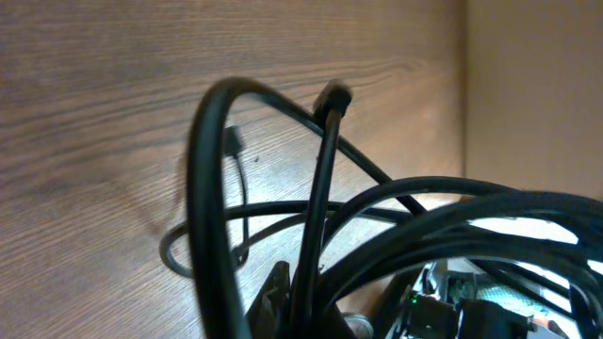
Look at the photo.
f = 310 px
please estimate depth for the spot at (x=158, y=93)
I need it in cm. 17.2 centimeters
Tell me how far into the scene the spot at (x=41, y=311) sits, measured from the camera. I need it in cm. 13.8 centimeters
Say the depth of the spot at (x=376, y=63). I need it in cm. 37.5 centimeters
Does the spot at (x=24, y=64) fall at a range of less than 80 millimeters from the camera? nope
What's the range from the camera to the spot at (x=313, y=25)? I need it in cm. 27.4 centimeters
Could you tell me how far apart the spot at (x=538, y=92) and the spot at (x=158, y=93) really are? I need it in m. 0.835 meters
